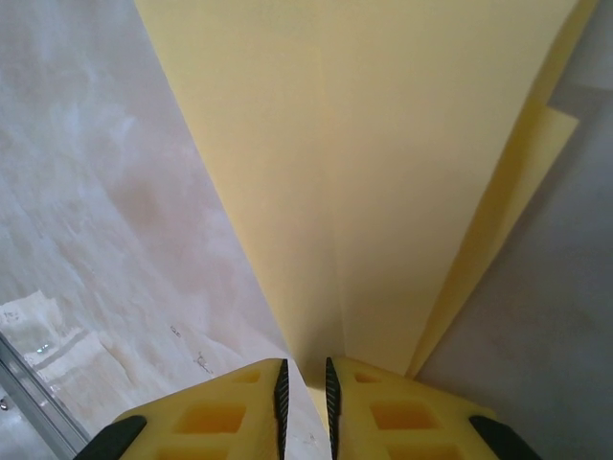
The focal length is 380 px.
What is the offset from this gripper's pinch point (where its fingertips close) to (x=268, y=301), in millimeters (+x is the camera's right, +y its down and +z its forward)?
(-11, -17, 7)

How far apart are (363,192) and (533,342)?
0.134 feet

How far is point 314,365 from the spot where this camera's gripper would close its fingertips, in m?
0.004

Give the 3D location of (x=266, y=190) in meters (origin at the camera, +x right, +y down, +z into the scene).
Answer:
(-0.009, -0.010, 0.090)

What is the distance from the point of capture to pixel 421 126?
6.6 cm

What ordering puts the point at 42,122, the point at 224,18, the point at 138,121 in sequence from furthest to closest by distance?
the point at 42,122 > the point at 138,121 > the point at 224,18

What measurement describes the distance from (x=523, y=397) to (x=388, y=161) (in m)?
0.051

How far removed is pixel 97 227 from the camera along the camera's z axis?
5.57 inches

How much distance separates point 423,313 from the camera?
76 mm

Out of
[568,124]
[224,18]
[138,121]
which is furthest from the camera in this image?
[138,121]

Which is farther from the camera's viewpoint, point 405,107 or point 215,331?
point 215,331

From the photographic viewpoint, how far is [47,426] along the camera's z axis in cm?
26.1

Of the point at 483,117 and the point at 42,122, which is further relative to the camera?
the point at 42,122

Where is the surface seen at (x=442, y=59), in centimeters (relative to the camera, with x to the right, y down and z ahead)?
(2.2, -2.8, 6.1)

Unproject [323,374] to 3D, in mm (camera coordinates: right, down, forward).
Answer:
(4, 36, 96)

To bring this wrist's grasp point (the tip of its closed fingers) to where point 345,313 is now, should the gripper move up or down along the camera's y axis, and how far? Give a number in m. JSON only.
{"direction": "up", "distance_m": 0.017}

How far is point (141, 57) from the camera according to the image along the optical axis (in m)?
0.102

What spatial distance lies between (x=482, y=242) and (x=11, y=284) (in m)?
0.256

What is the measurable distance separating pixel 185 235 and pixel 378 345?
64 mm

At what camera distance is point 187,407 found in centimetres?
6.8

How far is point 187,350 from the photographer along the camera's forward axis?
0.130 m

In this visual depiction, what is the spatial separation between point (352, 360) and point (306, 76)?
0.205 ft

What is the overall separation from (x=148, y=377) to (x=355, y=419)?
0.118 metres

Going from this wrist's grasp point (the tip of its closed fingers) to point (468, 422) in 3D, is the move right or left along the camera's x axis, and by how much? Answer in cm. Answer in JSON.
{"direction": "right", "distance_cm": 2.6}

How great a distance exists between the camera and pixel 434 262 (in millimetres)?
72

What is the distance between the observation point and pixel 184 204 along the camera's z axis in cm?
10.9
